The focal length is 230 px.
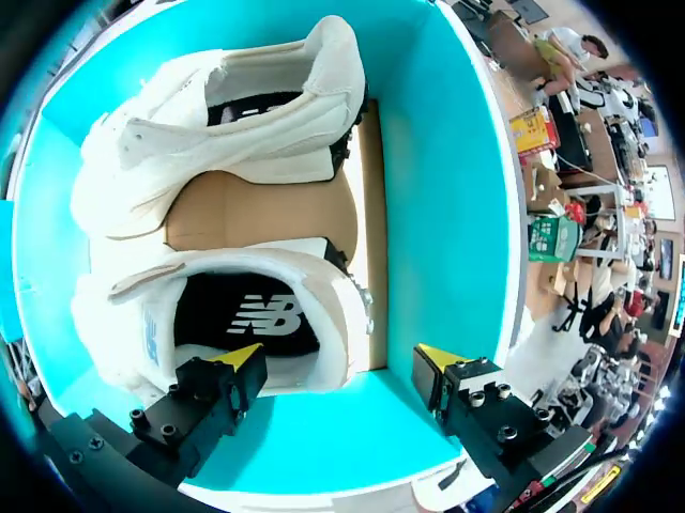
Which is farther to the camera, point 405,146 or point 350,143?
point 350,143

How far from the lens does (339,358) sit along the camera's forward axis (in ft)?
0.26

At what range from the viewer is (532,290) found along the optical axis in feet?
4.05

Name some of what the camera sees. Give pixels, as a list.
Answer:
- black insole (258, 314)

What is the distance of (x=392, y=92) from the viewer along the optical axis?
0.507 ft

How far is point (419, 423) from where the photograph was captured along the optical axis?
0.403 feet

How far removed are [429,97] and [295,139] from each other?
0.291 ft

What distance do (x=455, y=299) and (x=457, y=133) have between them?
3.48 inches

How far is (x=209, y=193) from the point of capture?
0.17m

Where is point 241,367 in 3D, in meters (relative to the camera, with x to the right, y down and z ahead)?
(-0.039, 0.041, 0.076)

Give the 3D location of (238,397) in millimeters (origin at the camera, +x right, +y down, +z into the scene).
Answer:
(-39, 52, 69)

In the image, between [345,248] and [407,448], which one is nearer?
[407,448]

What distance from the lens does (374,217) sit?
20.1cm

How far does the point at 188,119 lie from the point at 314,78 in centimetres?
6.6

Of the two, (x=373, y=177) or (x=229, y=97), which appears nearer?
(x=229, y=97)

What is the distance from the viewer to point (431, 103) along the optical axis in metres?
0.11

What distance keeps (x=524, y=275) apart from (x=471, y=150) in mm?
282

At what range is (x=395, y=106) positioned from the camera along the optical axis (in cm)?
15.4
